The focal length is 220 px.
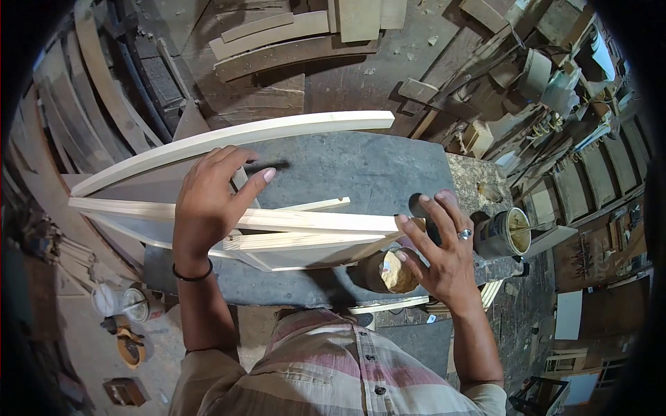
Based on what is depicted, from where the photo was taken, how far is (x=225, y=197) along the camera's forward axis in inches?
7.99

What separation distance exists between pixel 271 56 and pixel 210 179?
1.880ft

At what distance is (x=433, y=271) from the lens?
24.5 cm

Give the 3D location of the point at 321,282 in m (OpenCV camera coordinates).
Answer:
(-0.051, 0.341, 1.001)

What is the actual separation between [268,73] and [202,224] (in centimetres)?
74.4

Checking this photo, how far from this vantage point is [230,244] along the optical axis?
0.247m

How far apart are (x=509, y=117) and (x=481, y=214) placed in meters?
0.748

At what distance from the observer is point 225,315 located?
263 mm

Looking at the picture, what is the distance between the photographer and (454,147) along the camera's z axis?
1.079m

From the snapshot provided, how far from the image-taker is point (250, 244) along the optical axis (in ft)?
0.824

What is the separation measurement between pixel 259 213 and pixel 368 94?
0.854m

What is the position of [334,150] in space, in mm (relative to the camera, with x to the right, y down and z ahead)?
(8, -214, 749)

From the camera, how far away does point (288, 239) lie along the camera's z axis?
260 mm

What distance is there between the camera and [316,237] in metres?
0.264

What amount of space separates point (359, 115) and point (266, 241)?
0.764 feet

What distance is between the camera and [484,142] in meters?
0.915

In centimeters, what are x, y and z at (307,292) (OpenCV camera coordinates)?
(-7.1, 23.0, 57.7)

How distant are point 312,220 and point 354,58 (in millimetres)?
700
